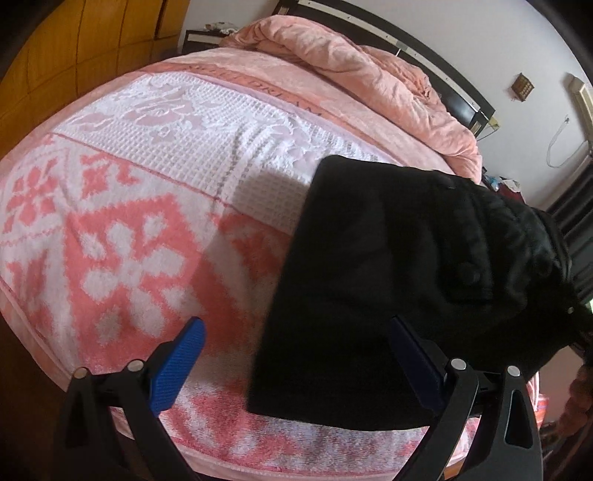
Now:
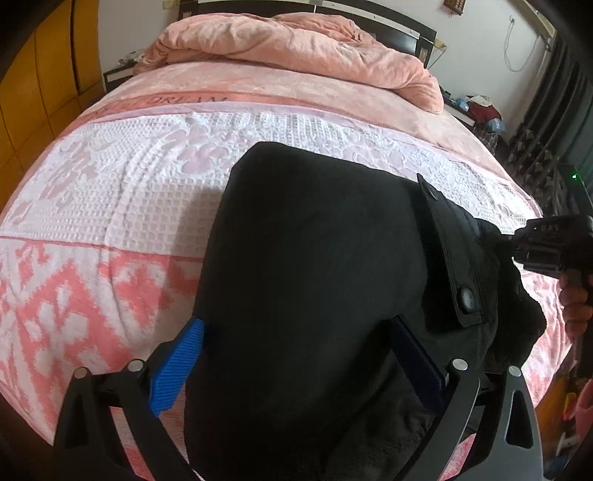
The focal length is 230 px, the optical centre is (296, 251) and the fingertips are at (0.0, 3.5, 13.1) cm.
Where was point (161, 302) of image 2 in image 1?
[275, 269]
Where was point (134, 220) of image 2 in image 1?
[250, 189]
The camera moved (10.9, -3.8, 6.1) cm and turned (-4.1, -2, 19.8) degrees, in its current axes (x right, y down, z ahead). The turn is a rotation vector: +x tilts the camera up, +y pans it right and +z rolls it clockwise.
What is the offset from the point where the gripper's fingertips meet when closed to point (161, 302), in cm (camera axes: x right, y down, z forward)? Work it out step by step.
In image 1: (275, 269)
Lens distortion: too large to triangulate
Depth by eye: about 17.2 cm
Right of the camera: about -11.8 cm
Down from the camera: about 4.4 cm
From the fingertips = (right, down, depth) - fingertips = (-11.8, 4.4, 17.2) - (0.0, 3.5, 13.1) = (-11.8, 0.9, 4.1) cm
Between the fingers? no
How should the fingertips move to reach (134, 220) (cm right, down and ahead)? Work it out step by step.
In image 1: (250, 189)
Lens distortion: too large to triangulate
Depth by eye: about 20.8 cm
Right of the camera: about -18.1 cm
Down from the camera: about -3.4 cm
From the fingertips = (right, down, depth) - fingertips = (-18.1, -3.4, 20.8) - (0.0, 3.5, 13.1) = (-18.1, -6.9, 7.7) cm
Between the fingers? no
